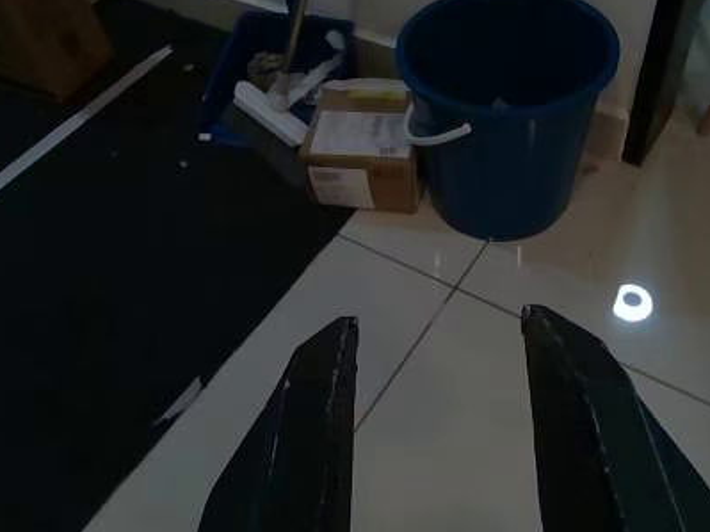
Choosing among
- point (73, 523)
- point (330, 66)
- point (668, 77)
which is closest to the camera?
point (73, 523)

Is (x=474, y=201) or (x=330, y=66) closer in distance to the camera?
(x=474, y=201)

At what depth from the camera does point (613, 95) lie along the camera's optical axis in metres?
1.030

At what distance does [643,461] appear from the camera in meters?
0.073

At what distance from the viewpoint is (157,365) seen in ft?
3.205

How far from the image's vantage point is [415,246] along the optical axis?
104.3 centimetres

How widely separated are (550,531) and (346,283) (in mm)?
934

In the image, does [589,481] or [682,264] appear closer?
[589,481]

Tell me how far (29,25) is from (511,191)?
2.810ft

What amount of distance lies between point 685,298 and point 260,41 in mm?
819

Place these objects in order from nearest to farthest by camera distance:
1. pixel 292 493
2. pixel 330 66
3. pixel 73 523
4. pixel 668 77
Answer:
1. pixel 292 493
2. pixel 73 523
3. pixel 668 77
4. pixel 330 66

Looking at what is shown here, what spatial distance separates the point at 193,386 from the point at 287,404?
89.9 centimetres

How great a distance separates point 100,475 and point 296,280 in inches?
13.78

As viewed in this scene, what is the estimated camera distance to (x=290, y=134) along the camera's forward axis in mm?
1096

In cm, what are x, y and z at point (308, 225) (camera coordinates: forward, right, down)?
(109.2, -6.6, -6.2)

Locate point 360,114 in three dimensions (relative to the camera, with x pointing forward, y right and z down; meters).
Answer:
(1.052, 0.010, -0.219)

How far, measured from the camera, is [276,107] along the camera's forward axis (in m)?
1.140

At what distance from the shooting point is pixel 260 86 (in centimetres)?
124.2

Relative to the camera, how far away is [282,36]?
127.1 cm

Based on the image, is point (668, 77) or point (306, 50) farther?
point (306, 50)

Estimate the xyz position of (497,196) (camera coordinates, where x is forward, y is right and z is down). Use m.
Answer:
(0.956, 0.190, -0.092)

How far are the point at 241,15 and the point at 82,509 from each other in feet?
2.708

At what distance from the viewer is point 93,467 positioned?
0.903 metres
